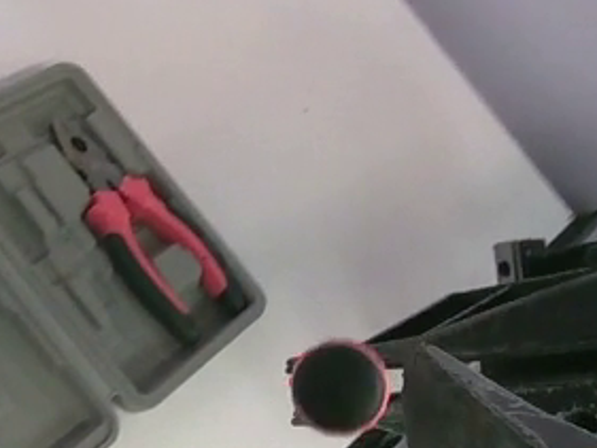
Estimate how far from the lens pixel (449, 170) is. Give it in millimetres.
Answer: About 710 mm
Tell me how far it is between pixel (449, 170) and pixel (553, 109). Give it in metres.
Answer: About 0.160 m
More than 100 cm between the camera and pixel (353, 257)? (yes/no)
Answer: No
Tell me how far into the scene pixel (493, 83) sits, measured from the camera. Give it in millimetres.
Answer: About 827 mm
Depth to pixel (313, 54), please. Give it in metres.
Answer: About 0.682 m
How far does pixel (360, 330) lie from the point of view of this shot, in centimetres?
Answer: About 57.8 cm
